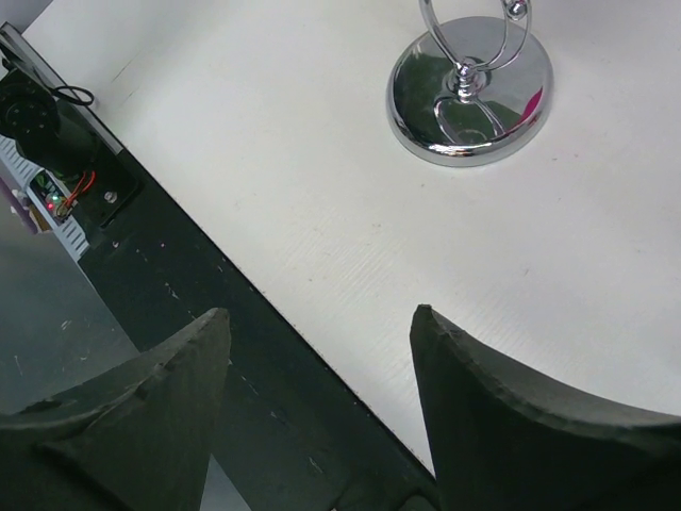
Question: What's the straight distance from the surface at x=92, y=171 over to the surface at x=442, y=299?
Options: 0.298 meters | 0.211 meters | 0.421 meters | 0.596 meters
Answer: 0.421 meters

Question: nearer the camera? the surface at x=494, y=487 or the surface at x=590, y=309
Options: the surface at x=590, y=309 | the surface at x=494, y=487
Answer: the surface at x=494, y=487

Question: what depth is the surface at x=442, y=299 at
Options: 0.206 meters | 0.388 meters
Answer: 0.388 meters

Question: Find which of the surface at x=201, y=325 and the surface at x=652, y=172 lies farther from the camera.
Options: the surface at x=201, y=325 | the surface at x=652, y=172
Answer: the surface at x=652, y=172

